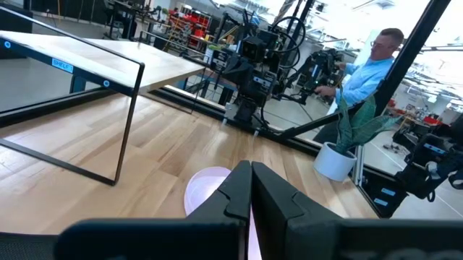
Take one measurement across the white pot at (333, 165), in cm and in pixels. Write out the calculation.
Actual size ≈ 7.3 cm
Edge pixels: (327, 177), (339, 154)
Apparent size = sqrt((339 - 327)^2 + (177 - 154)^2) = 26 px
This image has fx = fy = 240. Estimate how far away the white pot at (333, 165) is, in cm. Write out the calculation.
Distance = focal length * actual size / apparent size = 240 * 7.3 / 26 = 67.4 cm
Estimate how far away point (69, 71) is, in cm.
28.4
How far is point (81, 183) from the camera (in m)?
0.312
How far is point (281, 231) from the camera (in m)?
0.062
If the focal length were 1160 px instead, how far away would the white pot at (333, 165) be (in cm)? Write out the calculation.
Distance = focal length * actual size / apparent size = 1160 * 7.3 / 26 = 325.7 cm
